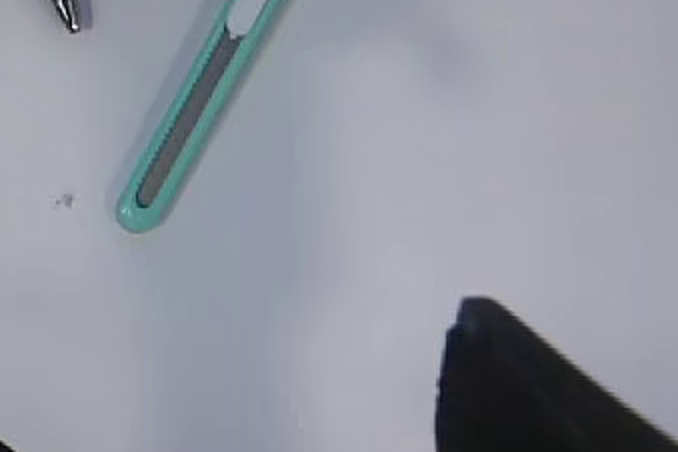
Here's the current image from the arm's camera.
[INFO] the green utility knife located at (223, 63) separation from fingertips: 21.6 cm.
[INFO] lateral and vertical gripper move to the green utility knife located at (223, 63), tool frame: Right: 1.1 cm / down: 4.5 cm.
